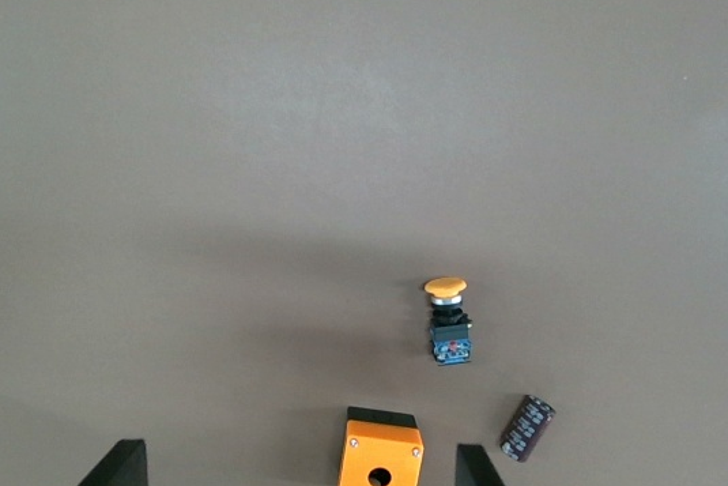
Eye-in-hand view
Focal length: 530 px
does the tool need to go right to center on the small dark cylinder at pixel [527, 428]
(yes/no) Yes
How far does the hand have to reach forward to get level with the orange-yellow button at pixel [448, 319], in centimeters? 33.5
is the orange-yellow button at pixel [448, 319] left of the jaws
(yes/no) No
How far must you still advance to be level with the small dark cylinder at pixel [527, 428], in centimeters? 34.4
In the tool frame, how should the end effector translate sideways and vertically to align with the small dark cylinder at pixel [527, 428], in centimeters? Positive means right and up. [20.0, -14.4]
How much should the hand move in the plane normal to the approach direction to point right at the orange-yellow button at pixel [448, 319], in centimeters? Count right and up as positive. [11.6, -3.1]
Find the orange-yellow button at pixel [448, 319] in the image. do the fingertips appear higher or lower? Lower
